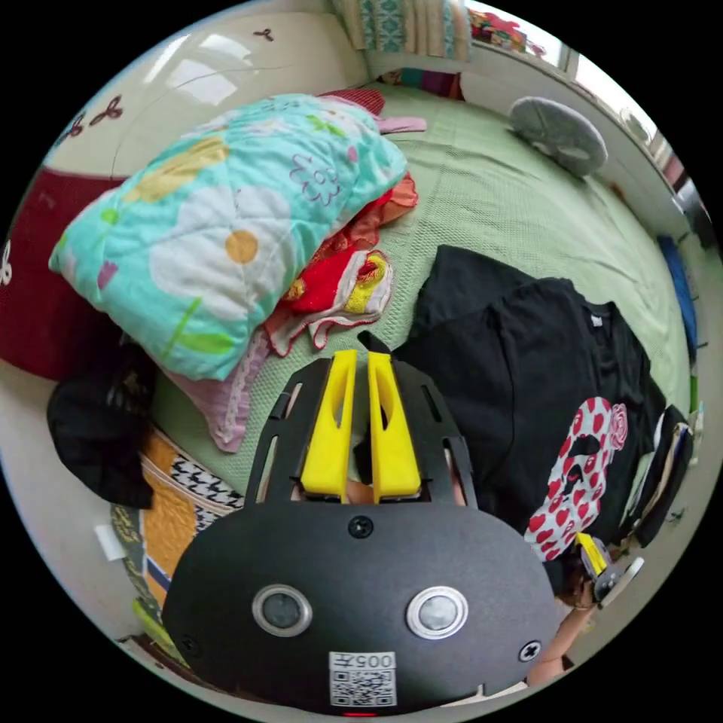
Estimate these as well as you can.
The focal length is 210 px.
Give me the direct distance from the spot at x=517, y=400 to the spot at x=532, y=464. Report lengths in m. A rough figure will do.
~0.11 meters
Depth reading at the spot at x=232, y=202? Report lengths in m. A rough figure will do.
I'd estimate 0.12 meters.
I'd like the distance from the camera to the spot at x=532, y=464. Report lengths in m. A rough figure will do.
About 0.23 meters.
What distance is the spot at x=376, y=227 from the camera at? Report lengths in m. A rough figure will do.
0.32 meters, roughly.
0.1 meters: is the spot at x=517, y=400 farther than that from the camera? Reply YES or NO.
YES
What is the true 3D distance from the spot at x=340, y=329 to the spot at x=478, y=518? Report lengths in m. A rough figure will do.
My estimate is 0.28 meters.
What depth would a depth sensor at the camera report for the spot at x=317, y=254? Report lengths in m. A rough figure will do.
Maybe 0.26 meters.
